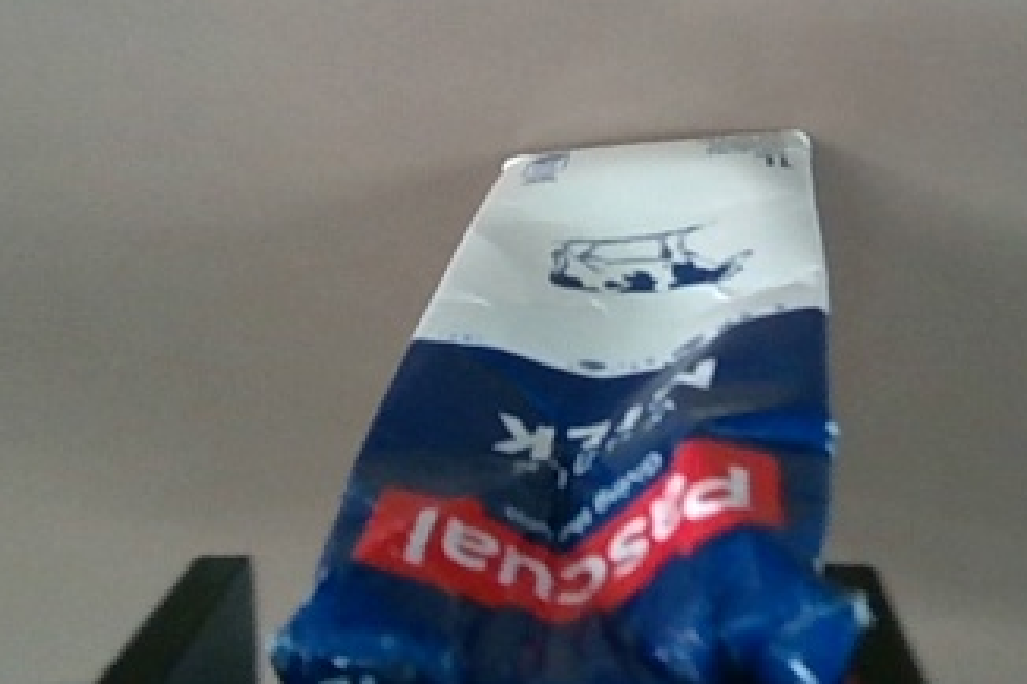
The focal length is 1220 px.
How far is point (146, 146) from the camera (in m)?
0.303
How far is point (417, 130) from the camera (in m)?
0.295
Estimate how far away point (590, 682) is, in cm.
11.5
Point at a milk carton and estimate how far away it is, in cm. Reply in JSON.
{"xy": [603, 483], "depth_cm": 14.9}
